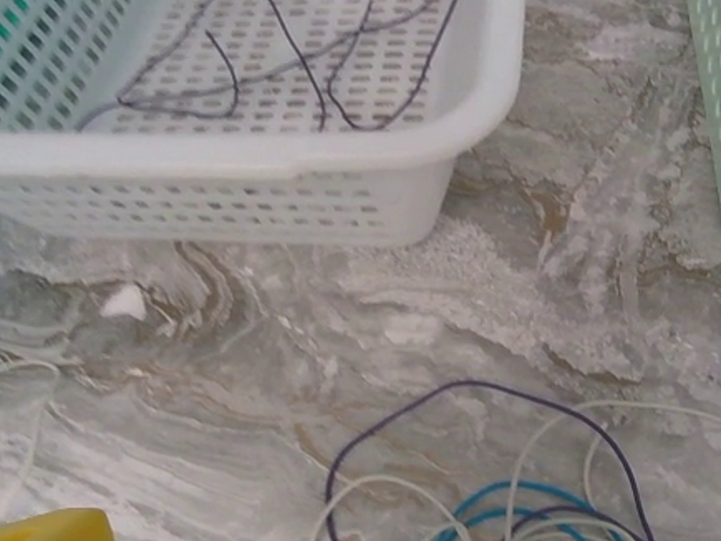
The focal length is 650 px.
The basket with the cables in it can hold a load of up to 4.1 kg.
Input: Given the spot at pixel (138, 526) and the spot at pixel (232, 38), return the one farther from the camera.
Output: the spot at pixel (232, 38)
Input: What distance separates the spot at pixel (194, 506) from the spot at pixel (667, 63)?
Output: about 310 mm
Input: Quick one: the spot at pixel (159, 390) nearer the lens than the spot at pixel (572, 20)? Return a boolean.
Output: true
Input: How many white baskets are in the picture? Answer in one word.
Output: One
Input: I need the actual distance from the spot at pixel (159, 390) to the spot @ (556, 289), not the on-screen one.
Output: about 172 mm
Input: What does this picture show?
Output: A perforated plastic basket holding dark cables sits on a marbled surface, with more loose cables lying nearby.
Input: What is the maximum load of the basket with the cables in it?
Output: 4.1 kg
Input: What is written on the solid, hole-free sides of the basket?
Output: Its sides aren't solid; they have holes.
